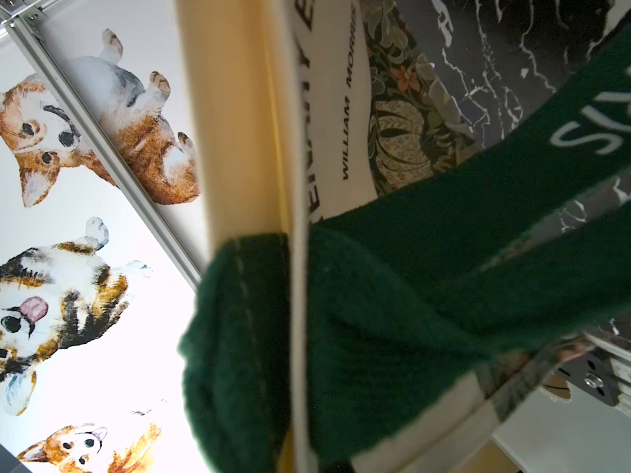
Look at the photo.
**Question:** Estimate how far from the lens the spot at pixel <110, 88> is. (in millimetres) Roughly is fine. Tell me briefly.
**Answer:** The spot at pixel <110, 88> sits about 474 millimeters away.

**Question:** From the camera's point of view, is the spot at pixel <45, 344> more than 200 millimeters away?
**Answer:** Yes

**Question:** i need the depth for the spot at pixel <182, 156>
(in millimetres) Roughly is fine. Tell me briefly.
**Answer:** 521 millimeters, roughly.

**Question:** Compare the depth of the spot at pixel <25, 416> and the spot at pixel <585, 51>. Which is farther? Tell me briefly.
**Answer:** My answer is the spot at pixel <25, 416>.

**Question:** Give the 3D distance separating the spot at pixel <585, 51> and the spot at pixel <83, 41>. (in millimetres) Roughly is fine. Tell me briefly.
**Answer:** Close to 676 millimeters.

